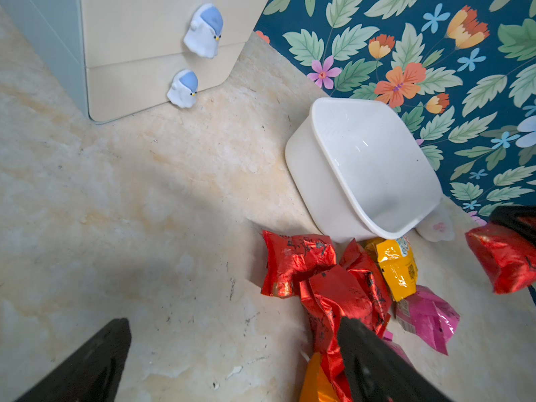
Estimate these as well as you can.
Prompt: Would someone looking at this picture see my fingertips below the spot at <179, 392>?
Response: No.

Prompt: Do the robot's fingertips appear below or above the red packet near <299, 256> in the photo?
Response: Below.

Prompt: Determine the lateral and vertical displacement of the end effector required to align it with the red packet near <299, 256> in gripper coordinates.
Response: Right by 2.0 inches and down by 1.6 inches.

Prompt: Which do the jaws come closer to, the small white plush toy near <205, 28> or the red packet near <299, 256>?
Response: The red packet.

